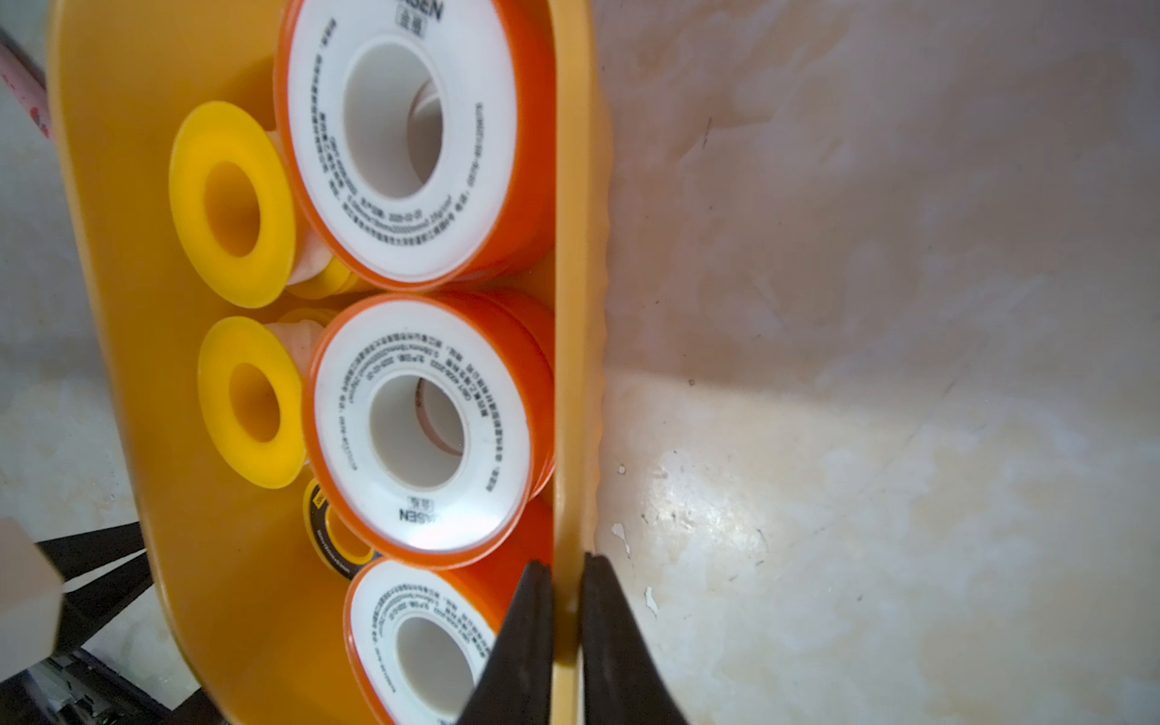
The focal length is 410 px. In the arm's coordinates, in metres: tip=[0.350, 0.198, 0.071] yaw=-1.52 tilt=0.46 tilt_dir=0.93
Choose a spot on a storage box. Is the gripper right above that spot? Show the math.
Storage box: at (113, 252)
Going straight down, the gripper lands at: (627, 474)
Error right in the picture ≈ -0.160 m
Error up in the picture ≈ 0.073 m
Picture right, in the arm's axes = (cos(yaw), sin(yaw)) = (cos(-1.52), sin(-1.52)) = (0.051, -0.999)
Picture up, in the arm's axes = (-sin(yaw), cos(yaw)) = (0.999, 0.051)
Move = error right * picture right + error up * picture up = -0.160 * (0.051, -0.999) + 0.073 * (0.999, 0.051) = (0.065, 0.164) m
Target = tip + move = (0.350, 0.198) + (0.065, 0.164) = (0.415, 0.362) m
Distance to move = sqrt(0.065^2 + 0.164^2) = 0.176 m
Lined up (within 0.02 m)? 0.176 >= 0.02, so no
